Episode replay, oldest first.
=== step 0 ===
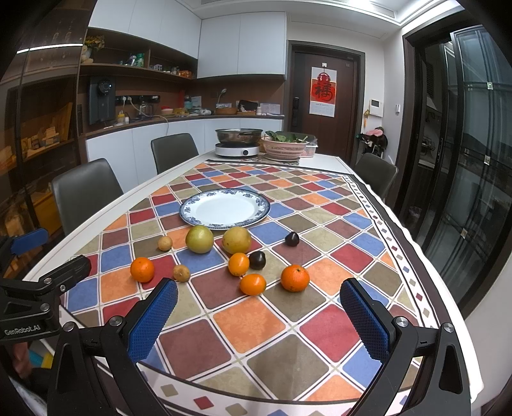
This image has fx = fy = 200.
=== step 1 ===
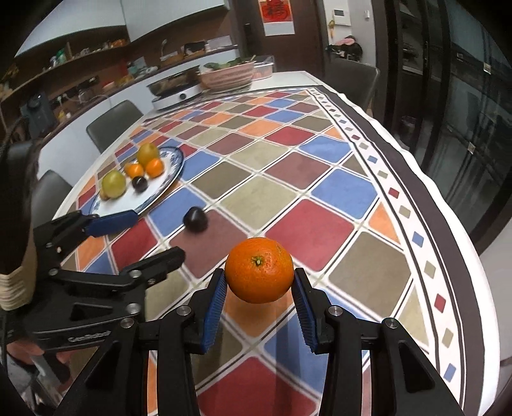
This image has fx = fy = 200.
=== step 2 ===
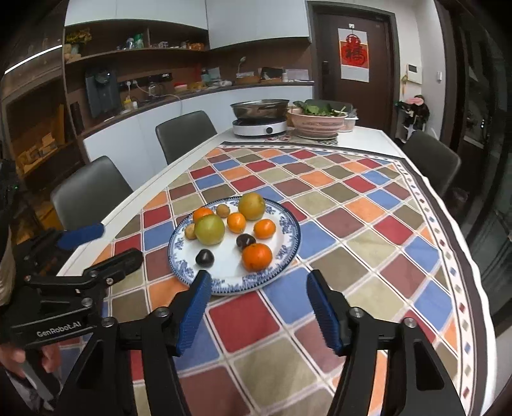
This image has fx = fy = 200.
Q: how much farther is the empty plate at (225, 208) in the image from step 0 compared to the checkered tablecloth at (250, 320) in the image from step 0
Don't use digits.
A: Ten inches.
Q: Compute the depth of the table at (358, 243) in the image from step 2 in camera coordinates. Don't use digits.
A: Eleven inches.
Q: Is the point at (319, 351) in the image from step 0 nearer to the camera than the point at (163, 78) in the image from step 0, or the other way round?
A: The point at (319, 351) in the image from step 0.
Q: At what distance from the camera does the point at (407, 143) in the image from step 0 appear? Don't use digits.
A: Fifty-six inches.
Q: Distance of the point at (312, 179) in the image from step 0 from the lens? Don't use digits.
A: Twenty-nine inches.
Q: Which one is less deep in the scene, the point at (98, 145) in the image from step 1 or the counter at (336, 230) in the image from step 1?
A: The counter at (336, 230) in the image from step 1.
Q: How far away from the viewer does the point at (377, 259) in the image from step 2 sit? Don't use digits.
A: Ten inches.
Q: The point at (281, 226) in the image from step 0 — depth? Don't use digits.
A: Seventeen inches.
